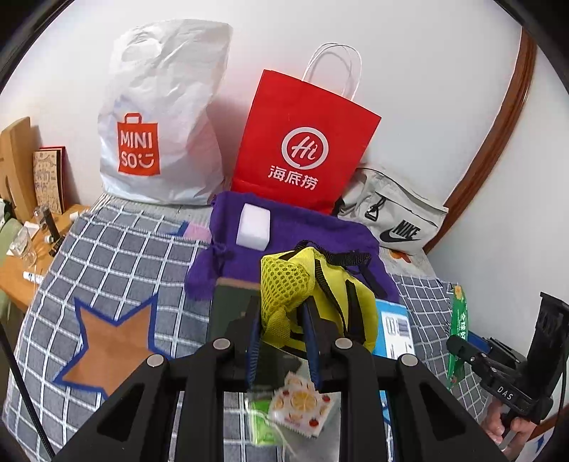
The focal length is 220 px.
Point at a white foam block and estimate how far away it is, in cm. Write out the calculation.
Position in the image: (253, 225)
Endpoints: (238, 224), (270, 230)
Span in pixels = sqrt((270 - 238)^2 + (230 - 224)^2) = 33 px
Real span: about 5.4 cm
Distance = focal length * real span / span in pixels = 220 * 5.4 / 33 = 36.0 cm
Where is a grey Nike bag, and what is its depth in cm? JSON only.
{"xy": [395, 216], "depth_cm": 46.8}
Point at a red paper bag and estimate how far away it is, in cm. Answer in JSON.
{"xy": [302, 141], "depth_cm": 35.8}
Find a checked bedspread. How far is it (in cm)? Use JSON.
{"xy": [117, 256], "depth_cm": 26.5}
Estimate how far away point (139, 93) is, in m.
0.193
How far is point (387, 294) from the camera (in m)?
0.374
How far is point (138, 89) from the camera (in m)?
0.187
